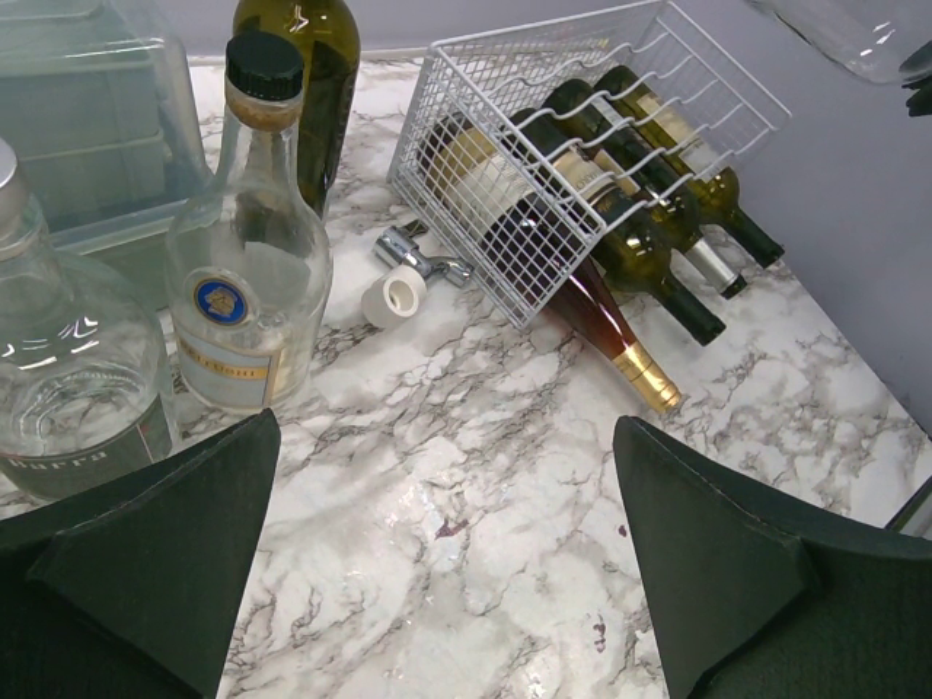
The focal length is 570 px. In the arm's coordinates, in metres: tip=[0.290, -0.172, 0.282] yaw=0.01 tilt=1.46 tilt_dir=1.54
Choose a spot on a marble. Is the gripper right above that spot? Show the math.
Marble: at (444, 557)
Going straight down, the gripper lands at: (318, 603)
Error right in the picture ≈ 0.082 m
Error up in the picture ≈ 0.035 m
Picture right, in the arm's axes = (cos(yaw), sin(yaw)) = (cos(0.01), sin(0.01)) = (1.000, 0.010)
Picture up, in the arm's axes = (-sin(yaw), cos(yaw)) = (-0.010, 1.000)
Move = error right · picture right + error up · picture up = 0.082 · (1.000, 0.010) + 0.035 · (-0.010, 1.000) = (0.082, 0.036) m
Goal = tip + move = (0.290, -0.172) + (0.082, 0.036) = (0.372, -0.136) m
Distance to move = √(0.082² + 0.036²) = 0.090 m
Lined up (within 0.02 m)? 0.090 ≥ 0.02, so no
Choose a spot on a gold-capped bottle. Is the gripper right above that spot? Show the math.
Gold-capped bottle: at (318, 28)
Going straight down, the gripper lands at: (318, 603)
Error right in the picture ≈ -0.064 m
Error up in the picture ≈ 0.265 m
Picture right, in the arm's axes = (cos(yaw), sin(yaw)) = (cos(0.01), sin(0.01)) = (1.000, 0.010)
Picture up, in the arm's axes = (-sin(yaw), cos(yaw)) = (-0.010, 1.000)
Move = error right · picture right + error up · picture up = -0.064 · (1.000, 0.010) + 0.265 · (-0.010, 1.000) = (-0.067, 0.264) m
Goal = tip + move = (0.290, -0.172) + (-0.067, 0.264) = (0.223, 0.092) m
Distance to move = √((-0.067)² + 0.264²) = 0.272 m
Lined up (within 0.02 m)? 0.272 ≥ 0.02, so no
